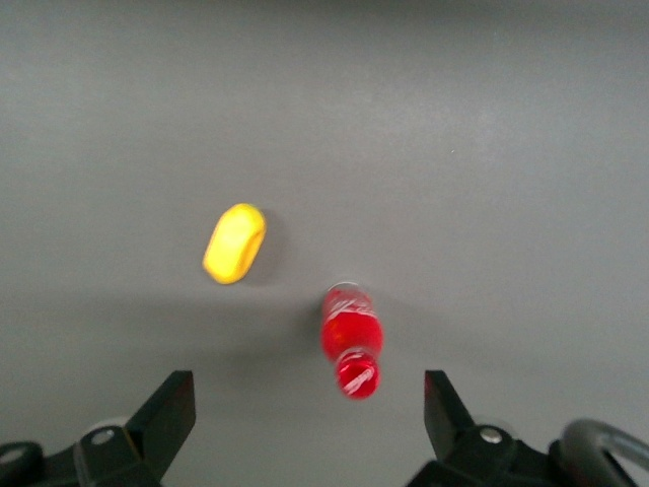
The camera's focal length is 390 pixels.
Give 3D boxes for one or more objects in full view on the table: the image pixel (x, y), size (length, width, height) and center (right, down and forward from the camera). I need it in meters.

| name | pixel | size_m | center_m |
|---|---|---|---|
| red bottle | [352, 339] | [0.043, 0.034, 0.191] | [0.020, 0.065, 0.325] |
| yellow soap bar | [237, 236] | [0.077, 0.043, 0.046] | [-0.086, -0.001, 0.390] |

